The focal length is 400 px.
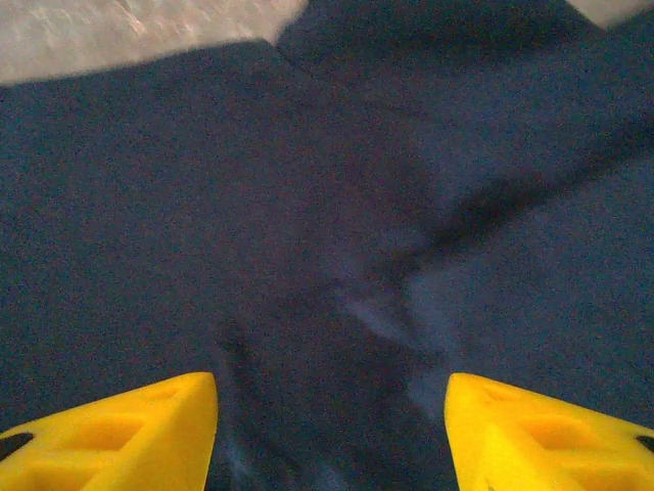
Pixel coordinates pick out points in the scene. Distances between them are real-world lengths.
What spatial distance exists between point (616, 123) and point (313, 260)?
0.122 m

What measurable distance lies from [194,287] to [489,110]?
0.143 m

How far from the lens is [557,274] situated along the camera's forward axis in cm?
14.7

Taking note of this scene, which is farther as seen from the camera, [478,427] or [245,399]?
[245,399]

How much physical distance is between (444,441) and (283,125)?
0.144m

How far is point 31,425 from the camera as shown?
0.067 metres

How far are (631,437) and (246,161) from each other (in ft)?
0.496

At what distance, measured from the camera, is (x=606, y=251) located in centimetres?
14.2

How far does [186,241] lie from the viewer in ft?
0.588

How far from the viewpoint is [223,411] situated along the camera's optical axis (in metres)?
0.178

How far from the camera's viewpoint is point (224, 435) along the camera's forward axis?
178mm

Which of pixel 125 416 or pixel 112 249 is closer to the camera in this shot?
pixel 125 416

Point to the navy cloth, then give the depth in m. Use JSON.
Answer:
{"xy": [308, 205], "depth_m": 0.166}

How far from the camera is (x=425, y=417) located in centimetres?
16.1

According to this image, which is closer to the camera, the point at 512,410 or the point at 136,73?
the point at 512,410

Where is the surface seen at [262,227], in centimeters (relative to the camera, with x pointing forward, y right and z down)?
(17.1, -3.0, -0.6)

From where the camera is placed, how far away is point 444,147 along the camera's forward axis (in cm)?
15.3

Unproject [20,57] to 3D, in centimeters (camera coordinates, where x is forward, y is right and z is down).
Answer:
(19.2, -15.0, -8.9)
